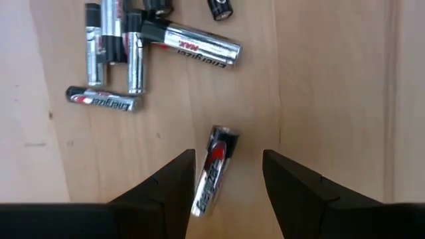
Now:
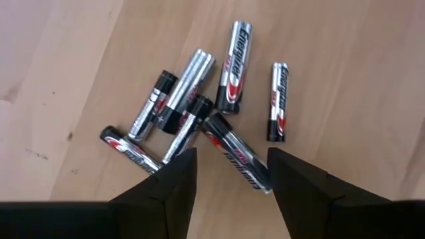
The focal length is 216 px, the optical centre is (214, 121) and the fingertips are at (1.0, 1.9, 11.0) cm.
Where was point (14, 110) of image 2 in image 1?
out of view
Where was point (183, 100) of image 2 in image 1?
[116, 22]
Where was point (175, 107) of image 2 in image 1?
[112, 33]
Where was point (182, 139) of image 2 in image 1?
[135, 60]
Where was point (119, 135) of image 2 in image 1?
[82, 89]
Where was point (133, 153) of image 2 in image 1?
[100, 98]
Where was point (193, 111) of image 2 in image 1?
[131, 29]
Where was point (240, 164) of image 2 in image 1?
[194, 54]
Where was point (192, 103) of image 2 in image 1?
[126, 20]
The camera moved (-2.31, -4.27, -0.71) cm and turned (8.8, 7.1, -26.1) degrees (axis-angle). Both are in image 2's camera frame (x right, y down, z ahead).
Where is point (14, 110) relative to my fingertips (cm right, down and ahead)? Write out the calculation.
In image 1: out of view, so can't triangulate
Depth ≈ 13.6 cm
Right of the camera ≈ -12.8 cm
Down from the camera ≈ -0.7 cm
Offset = (right, down, depth) - fingertips = (-12.8, -0.7, 13.6) - (1.0, 1.9, 11.0) = (-13.8, -2.6, 2.6) cm
Would the fingertips close on that exact spot? no
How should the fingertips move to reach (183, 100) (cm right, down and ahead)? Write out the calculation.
In image 1: (116, 22)
Lens distortion: small
Without the rotation = (116, 22) rotated by (-8.8, -7.1, 26.1) degrees = (138, 18)
Shift in y = 18 - 100 = -82 px
Pixels from centre = 18 - 121 = -103 px
Depth = (focal length * move down - pixels from centre * move ahead) / shift = (216 * (-4.27) - (-103) * (-0.71)) / (-82) = (-922.32 - 73.13) / (-82) = -995.45 / (-82) = 12.1 cm
Right of the camera = (x - centre x) * depth / focal length = (183 - 214) * 12.1 / 216 = -1.7 cm
Down from the camera = (y - centre y) * depth / focal length = (100 - 121) * 12.1 / 216 = -1.2 cm
Offset = (right, down, depth) - fingertips = (-1.7, -1.2, 12.1) - (1.0, 1.9, 11.0) = (-2.7, -3.1, 1.1) cm
Would the fingertips close on that exact spot? no
